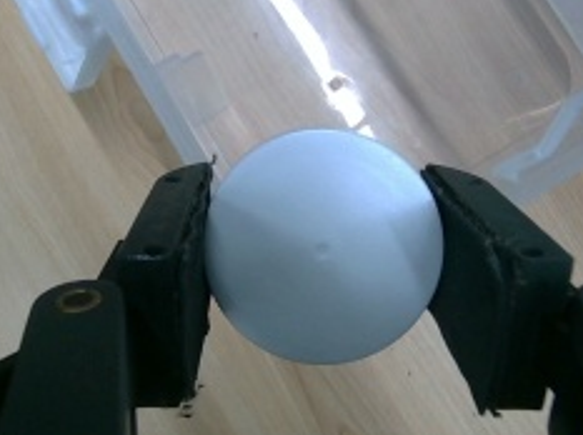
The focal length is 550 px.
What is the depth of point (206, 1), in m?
0.283
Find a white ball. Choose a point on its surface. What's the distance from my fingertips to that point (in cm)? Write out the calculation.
Where the fingertips would meet: at (312, 203), depth ≈ 11.2 cm
White ball: at (324, 218), depth ≈ 8.6 cm
Forward = object depth - fingertip depth = 8.6 - 11.2 = -2.6 cm
Right of the fingertips ≈ 0.0 cm
Down from the fingertips ≈ 0.1 cm
Straight-line distance = √(forward² + right² + down²) = √((-2.6)² + 0.0² + 0.1²) = 2.6 cm
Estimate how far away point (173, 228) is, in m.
0.080
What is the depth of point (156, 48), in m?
0.282
